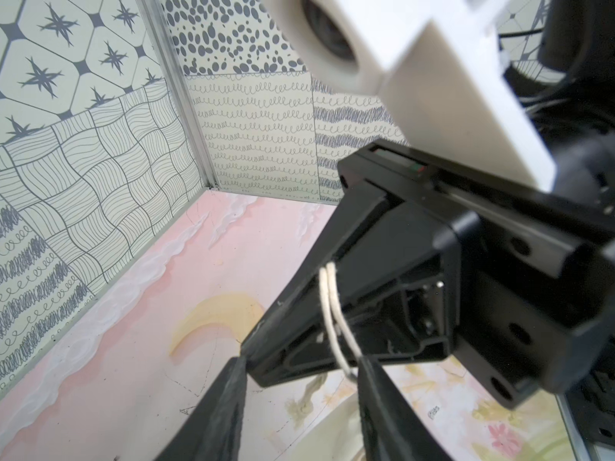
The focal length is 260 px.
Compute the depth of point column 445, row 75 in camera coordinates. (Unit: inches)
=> 2.4 inches, roughly.
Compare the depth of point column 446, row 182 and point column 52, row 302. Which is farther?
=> Point column 52, row 302 is further away.
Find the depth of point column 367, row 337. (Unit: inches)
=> That's 4.3 inches.
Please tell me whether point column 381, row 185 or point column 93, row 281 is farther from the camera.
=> Point column 93, row 281, by depth.
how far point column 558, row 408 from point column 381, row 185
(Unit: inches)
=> Around 15.6 inches, point to point.
